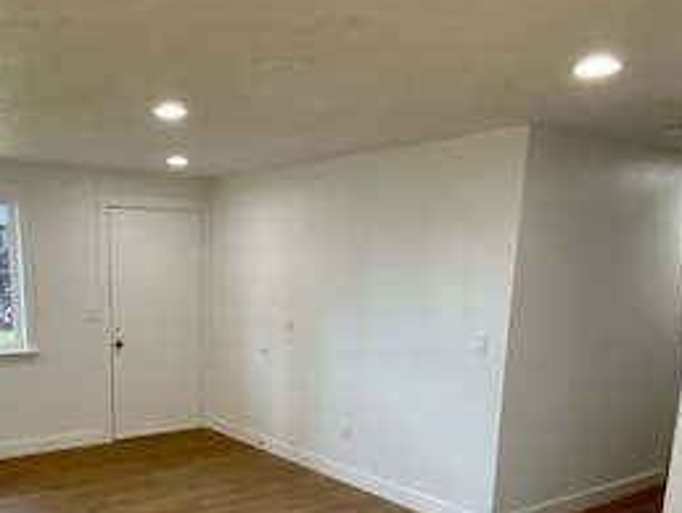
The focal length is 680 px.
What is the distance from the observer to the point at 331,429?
15.8 feet

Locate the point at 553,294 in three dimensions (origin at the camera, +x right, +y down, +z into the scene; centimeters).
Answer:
(113, 26, 404)

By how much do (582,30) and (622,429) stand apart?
10.1ft

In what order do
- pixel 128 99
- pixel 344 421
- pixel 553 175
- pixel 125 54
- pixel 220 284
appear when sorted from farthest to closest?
pixel 220 284, pixel 344 421, pixel 553 175, pixel 128 99, pixel 125 54

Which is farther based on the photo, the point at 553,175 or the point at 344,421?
the point at 344,421

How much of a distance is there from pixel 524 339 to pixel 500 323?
17cm

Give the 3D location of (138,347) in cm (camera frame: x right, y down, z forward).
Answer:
(-176, 80, 564)

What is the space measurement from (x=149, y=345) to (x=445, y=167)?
2953 mm

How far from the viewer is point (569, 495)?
14.1 ft

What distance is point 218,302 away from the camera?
5987mm

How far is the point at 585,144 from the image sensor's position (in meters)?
4.15

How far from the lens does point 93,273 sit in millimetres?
5376

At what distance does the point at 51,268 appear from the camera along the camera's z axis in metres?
5.12

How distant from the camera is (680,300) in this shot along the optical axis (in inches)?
194

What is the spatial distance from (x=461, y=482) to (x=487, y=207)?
1558mm

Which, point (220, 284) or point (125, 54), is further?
point (220, 284)

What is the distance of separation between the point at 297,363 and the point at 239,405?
91 centimetres

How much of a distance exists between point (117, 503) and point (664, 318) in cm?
373

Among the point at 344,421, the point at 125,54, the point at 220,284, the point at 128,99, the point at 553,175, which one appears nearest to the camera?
the point at 125,54

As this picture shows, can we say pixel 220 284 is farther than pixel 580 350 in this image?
Yes

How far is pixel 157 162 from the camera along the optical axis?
5.06 meters

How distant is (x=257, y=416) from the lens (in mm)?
5503

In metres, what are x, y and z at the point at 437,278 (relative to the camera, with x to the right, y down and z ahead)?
(0.53, 0.18, 4.21)
